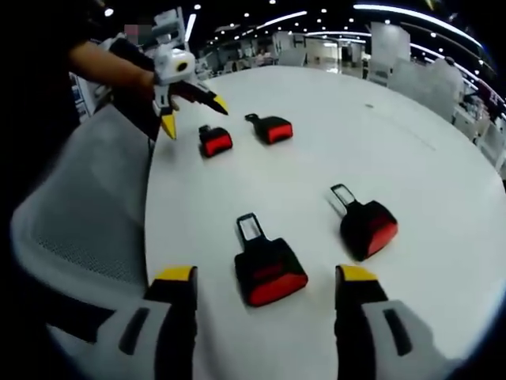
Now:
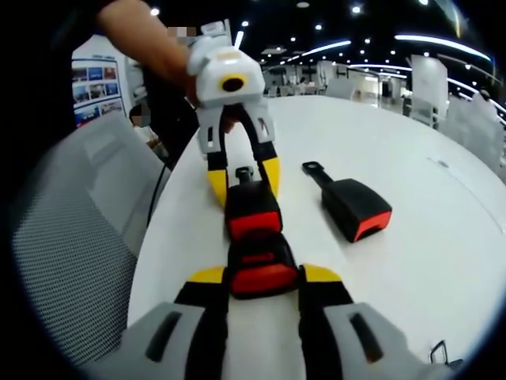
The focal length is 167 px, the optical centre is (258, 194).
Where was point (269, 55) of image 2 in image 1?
[222, 32]
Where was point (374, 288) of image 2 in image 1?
[284, 161]
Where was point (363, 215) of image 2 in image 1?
[270, 127]
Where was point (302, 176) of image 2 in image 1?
[244, 122]
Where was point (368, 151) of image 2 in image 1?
[297, 102]
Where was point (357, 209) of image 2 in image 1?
[268, 126]
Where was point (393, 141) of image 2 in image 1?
[324, 94]
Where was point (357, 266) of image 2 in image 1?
[273, 153]
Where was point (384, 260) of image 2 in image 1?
[292, 150]
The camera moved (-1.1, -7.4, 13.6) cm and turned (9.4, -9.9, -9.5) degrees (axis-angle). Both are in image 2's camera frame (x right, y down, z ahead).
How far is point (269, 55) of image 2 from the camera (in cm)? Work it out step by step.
Same point in image 1: (222, 32)
Lens distortion: too large to triangulate
Depth ≈ 468.7 cm
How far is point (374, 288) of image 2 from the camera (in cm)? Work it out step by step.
Same point in image 1: (284, 161)
Lens distortion: too large to triangulate
Depth ≈ 9.3 cm
